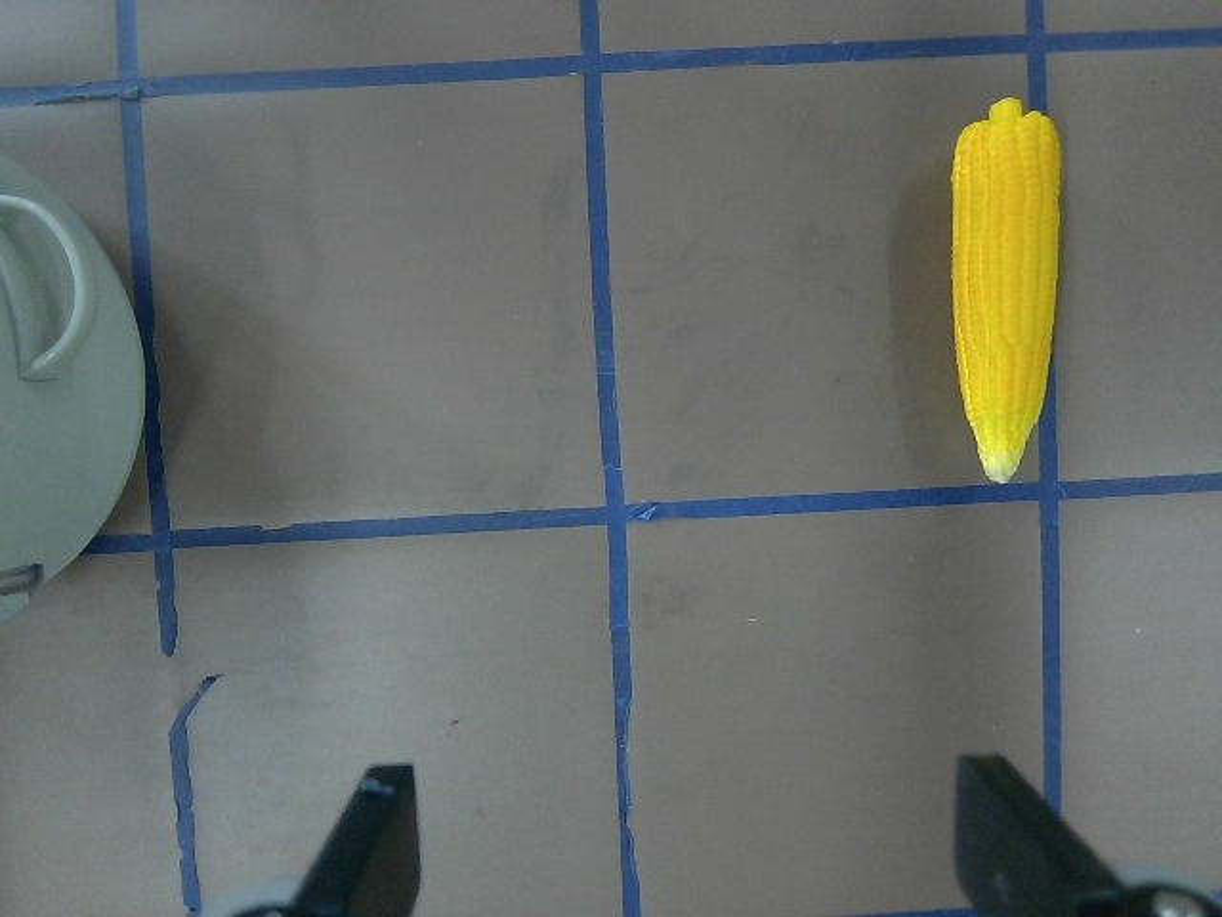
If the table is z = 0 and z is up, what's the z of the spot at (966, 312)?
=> approximately 3.2 cm
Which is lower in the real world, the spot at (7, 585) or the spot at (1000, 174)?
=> the spot at (1000, 174)
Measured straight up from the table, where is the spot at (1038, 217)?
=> approximately 4.5 cm
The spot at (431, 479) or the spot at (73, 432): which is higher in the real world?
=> the spot at (73, 432)
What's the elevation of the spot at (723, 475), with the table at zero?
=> approximately 0.0 cm
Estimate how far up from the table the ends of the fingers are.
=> approximately 31.8 cm
